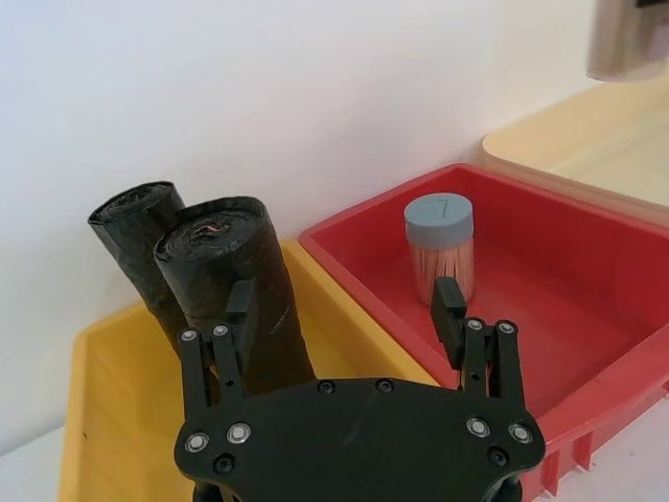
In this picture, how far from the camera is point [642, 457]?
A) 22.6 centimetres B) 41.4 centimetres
A)
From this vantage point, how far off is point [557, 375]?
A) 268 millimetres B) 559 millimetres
A)
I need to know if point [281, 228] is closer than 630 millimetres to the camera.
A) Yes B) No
A)
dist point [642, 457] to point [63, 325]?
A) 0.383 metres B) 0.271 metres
A)
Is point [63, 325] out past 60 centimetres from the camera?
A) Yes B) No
B)
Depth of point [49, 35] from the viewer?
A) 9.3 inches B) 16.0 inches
A)
